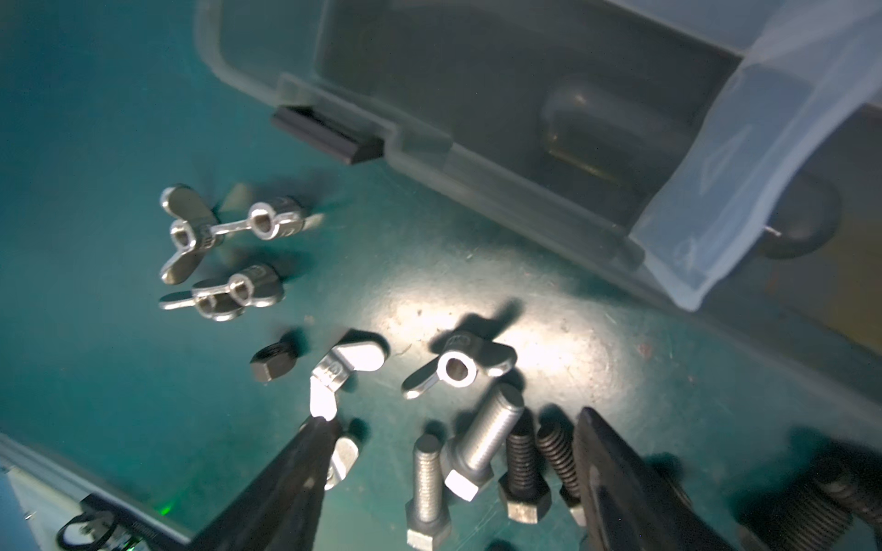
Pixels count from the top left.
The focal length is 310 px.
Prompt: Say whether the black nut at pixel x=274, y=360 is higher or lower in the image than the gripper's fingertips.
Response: higher

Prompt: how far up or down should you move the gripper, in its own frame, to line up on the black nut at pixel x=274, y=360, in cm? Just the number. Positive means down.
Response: 3.3

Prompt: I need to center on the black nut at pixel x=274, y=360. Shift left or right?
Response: left

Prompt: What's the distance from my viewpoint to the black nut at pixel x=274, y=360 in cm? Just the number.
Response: 17.2

